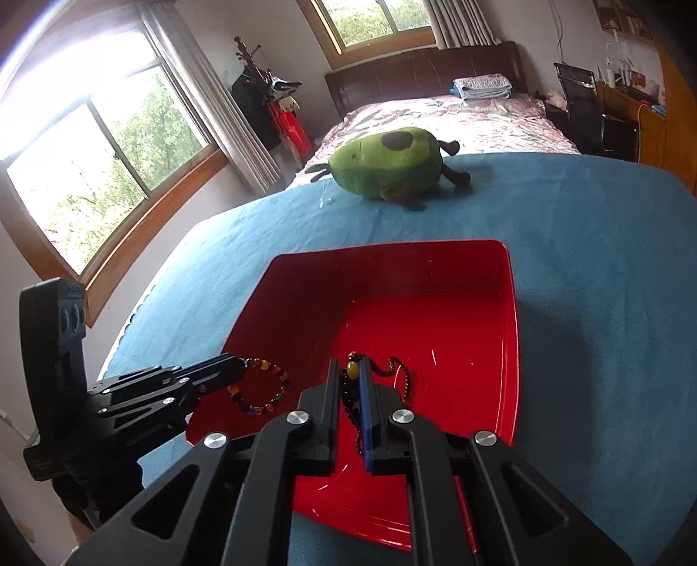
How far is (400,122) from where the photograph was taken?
159.3cm

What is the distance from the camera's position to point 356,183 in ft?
1.300

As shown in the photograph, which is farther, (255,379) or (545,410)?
(255,379)

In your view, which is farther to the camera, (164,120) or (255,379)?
(164,120)

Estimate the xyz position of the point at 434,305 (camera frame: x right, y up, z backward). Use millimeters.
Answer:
(87, -8, -260)

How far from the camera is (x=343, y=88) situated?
1945mm

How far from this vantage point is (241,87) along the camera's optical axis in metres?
1.497

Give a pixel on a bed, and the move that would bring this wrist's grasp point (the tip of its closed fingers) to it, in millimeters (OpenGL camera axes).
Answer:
[435, 117], offset (616, 1309, -1375)

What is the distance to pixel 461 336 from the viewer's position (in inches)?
8.94

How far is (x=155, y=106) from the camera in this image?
1.107 meters

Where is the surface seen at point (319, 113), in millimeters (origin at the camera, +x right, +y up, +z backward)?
(-281, 1809, -2169)

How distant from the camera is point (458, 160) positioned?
1.367 ft

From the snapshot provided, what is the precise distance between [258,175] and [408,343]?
192.5 cm

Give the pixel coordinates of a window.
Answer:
(370,16)

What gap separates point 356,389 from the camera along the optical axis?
113 mm

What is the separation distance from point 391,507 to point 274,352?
0.205m

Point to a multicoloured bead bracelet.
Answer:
[261,387]

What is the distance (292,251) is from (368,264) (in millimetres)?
192

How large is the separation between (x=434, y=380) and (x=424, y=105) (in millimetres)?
2140
